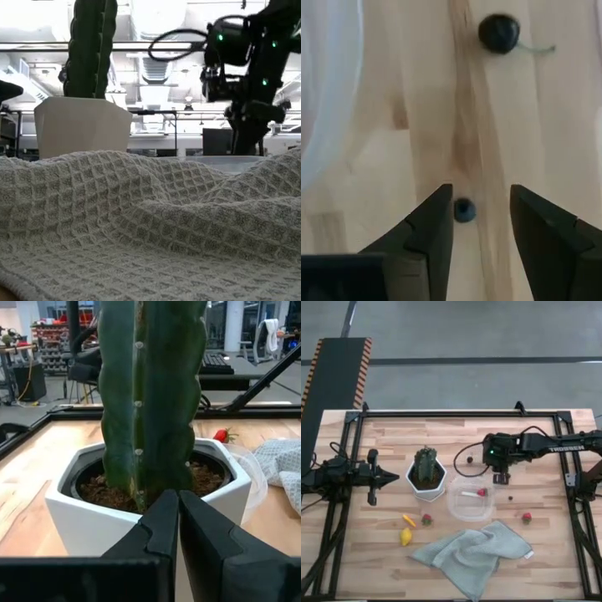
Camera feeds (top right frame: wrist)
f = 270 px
Query: Would you say the tiny dark berry at <464, 210> is less than 0.03 m from the gripper's fingertips?
Result: no
Query: Vertically, in the tool's frame, how far is it from the tool tip's line to the larger dark berry at <498, 33> (metres)?
Result: up 0.064 m
Query: Along the viewing direction, how far away is the larger dark berry at <498, 33> (metres)?
Result: 0.162 m
